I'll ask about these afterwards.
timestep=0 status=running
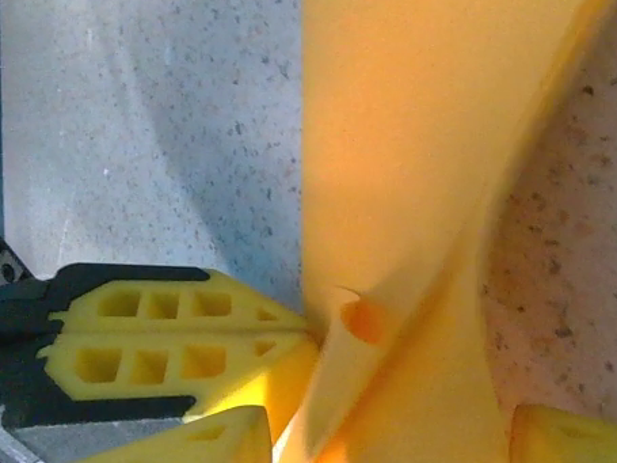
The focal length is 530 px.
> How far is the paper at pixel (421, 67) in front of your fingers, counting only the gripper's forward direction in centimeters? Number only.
5.4
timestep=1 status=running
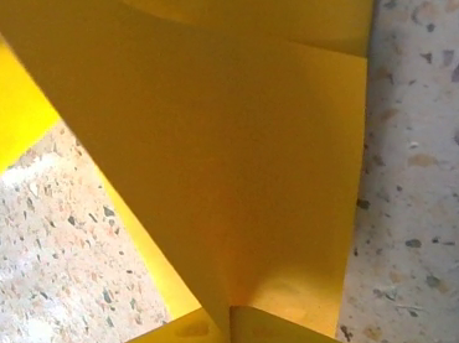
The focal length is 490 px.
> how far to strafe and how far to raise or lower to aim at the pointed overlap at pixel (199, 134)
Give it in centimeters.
left: 0.6 / up: 4.0
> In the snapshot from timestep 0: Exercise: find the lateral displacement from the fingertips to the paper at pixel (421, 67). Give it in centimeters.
right: 0.7
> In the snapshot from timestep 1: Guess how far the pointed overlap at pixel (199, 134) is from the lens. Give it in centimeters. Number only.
7.8
